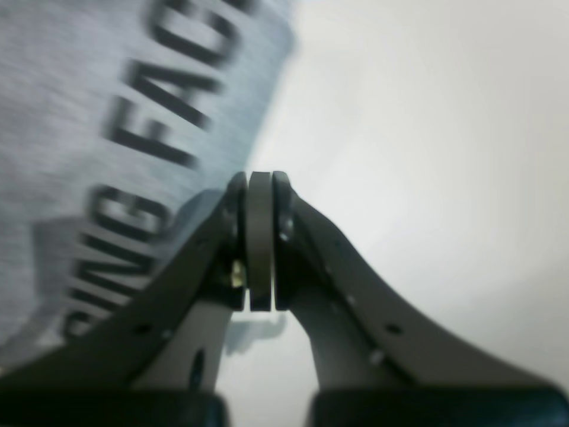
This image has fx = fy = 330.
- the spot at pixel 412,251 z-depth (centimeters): 24
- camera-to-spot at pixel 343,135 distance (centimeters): 21
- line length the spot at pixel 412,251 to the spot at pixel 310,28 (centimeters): 17
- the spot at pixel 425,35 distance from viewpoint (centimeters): 22
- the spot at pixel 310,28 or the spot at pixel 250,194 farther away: spot at pixel 310,28
